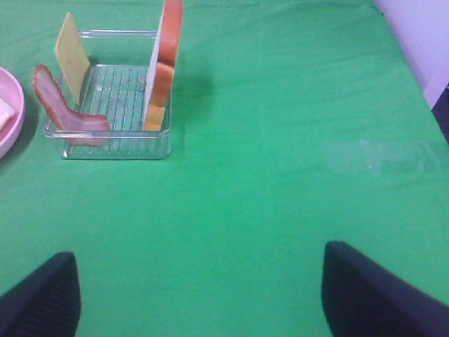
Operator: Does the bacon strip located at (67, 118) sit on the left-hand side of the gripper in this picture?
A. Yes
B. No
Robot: A
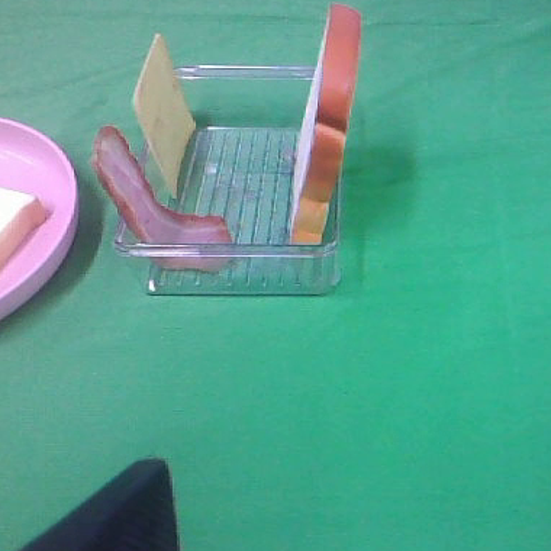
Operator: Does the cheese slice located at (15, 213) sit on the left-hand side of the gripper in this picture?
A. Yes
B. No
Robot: A
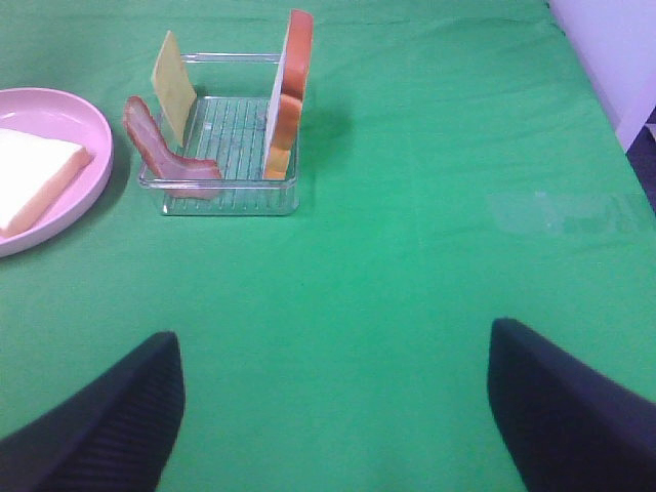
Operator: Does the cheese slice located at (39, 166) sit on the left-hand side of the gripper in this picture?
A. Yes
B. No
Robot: A
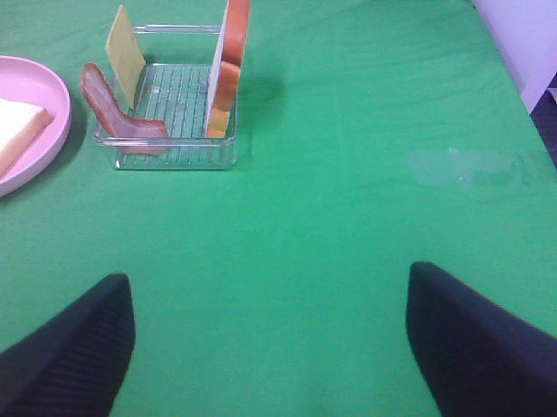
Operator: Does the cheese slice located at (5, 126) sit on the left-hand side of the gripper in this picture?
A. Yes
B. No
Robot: A
